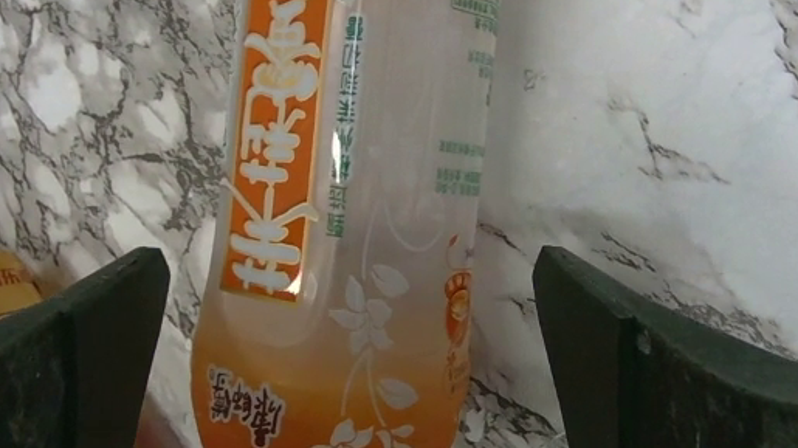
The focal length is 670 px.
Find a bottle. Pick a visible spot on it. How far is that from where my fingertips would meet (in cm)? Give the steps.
Where the fingertips would meet: pixel (345, 259), depth ≈ 14.9 cm
Bottle: pixel (329, 365), depth ≈ 12.9 cm
Forward = object depth − fingertip depth = 12.9 − 14.9 = -2.0 cm
Right of the fingertips ≈ -0.2 cm
Down from the fingertips ≈ 1.8 cm
Straight-line distance = √(forward² + right² + down²) = √((-2.0)² + (-0.2)² + 1.8²) = 2.7 cm
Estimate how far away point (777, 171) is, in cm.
16.0
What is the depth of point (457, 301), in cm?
14.3
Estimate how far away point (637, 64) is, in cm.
17.0
